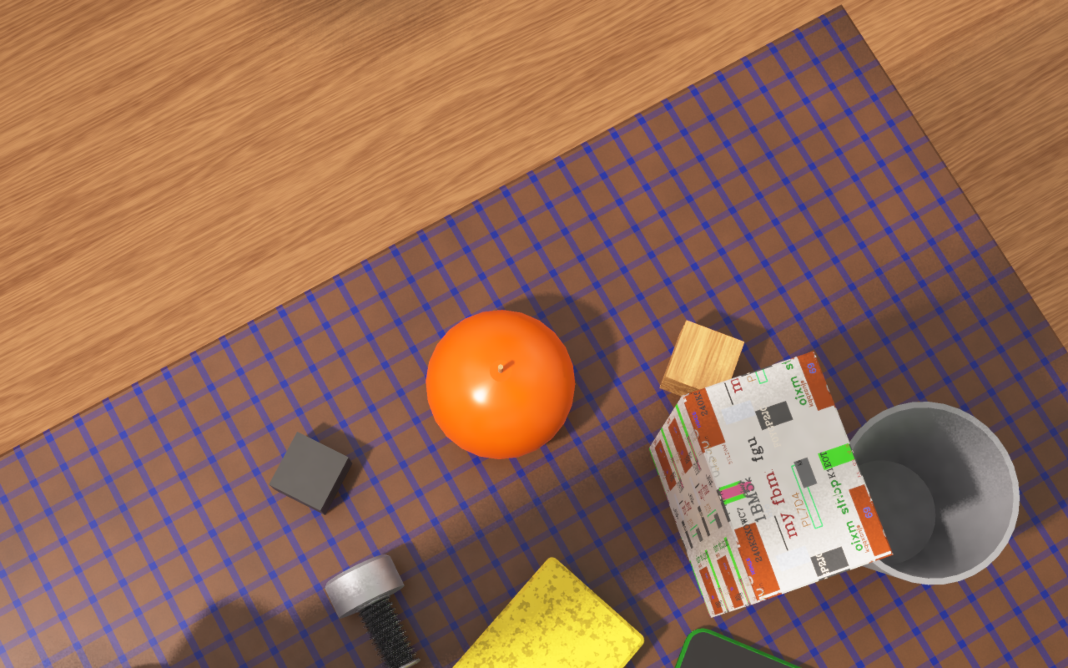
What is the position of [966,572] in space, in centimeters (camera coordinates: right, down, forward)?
(21.0, 11.5, 76.6)

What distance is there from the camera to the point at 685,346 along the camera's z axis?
851 mm

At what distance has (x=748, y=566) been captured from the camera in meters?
0.696

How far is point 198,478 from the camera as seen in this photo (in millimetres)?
863

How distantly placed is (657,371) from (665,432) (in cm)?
9.1

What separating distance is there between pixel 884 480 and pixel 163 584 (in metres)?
0.396

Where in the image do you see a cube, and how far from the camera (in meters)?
(700,360), 0.849 meters

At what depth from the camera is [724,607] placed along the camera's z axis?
792 millimetres

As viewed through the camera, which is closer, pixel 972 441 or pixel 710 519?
pixel 710 519

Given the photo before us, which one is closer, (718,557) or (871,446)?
(718,557)

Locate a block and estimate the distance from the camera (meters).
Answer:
(310, 473), 0.841 meters

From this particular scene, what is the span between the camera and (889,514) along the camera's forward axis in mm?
863

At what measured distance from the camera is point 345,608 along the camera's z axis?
0.817 metres

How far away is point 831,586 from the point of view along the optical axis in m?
0.858

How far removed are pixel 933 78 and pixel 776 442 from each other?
4.364ft

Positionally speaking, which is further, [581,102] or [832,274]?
[581,102]

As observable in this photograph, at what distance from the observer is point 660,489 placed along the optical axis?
2.845 ft

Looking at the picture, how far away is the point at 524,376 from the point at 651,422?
10.2 centimetres

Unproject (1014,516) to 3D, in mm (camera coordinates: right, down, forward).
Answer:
(235, 89, 772)
